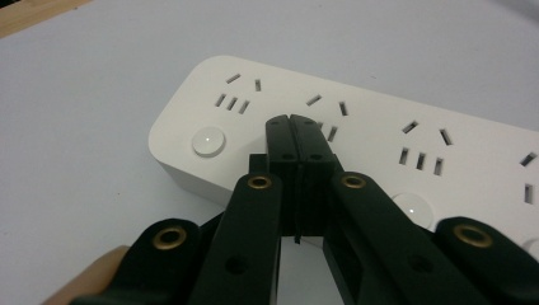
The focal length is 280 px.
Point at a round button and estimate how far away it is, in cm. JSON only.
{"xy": [209, 141], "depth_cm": 12.4}
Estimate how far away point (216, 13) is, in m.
0.221
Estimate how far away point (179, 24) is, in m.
0.220
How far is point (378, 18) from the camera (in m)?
0.195
